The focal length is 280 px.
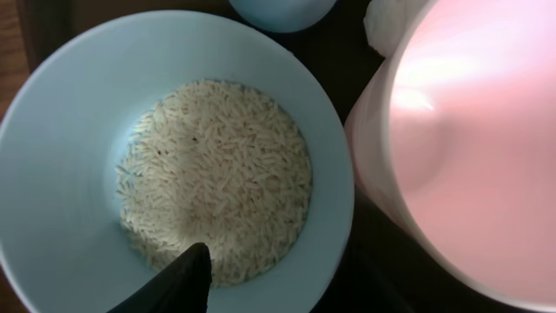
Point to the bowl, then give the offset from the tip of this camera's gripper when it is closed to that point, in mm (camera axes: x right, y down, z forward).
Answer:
(52, 175), offset (-87, -27, 13)

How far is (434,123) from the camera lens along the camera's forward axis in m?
0.129

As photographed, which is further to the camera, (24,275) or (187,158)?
(187,158)

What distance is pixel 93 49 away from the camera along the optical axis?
9.5 cm

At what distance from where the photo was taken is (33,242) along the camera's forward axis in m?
0.099

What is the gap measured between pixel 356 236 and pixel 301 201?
36 millimetres

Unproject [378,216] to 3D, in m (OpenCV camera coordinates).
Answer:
(0.048, 0.029, 0.139)

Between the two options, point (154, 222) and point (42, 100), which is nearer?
point (42, 100)

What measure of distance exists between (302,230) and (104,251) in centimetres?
8.7

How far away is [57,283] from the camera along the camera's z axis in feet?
0.328

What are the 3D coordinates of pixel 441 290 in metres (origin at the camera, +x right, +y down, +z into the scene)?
(0.080, 0.067, 0.139)

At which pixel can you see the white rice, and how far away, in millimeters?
(218, 175), 129 millimeters

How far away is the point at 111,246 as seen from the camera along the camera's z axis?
0.126 metres

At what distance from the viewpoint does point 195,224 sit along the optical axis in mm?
130

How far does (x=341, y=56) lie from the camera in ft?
0.454

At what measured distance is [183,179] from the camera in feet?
0.427

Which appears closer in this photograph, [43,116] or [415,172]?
[43,116]

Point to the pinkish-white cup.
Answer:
(469, 148)

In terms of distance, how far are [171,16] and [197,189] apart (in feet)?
0.234
